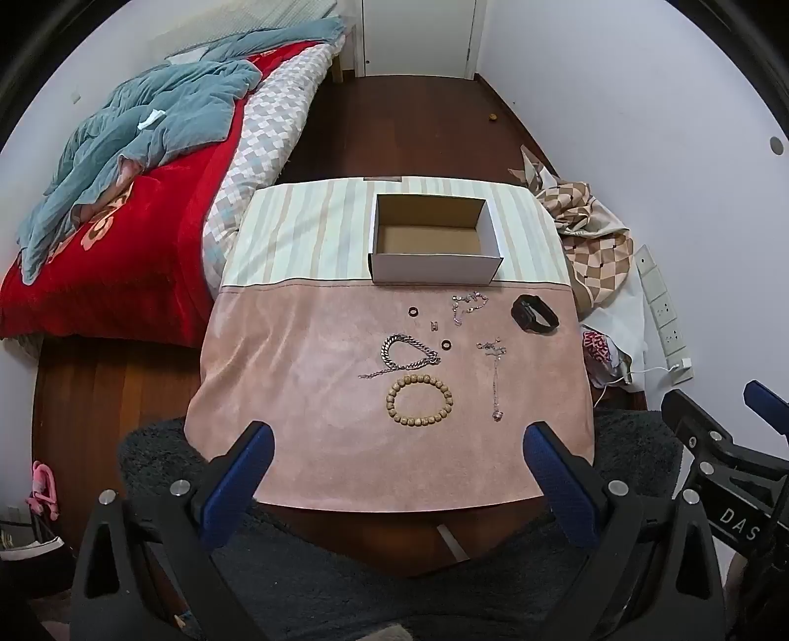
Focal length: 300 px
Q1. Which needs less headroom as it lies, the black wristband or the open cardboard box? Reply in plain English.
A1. The black wristband is less tall.

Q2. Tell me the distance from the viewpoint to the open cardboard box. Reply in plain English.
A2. Roughly 0.477 meters.

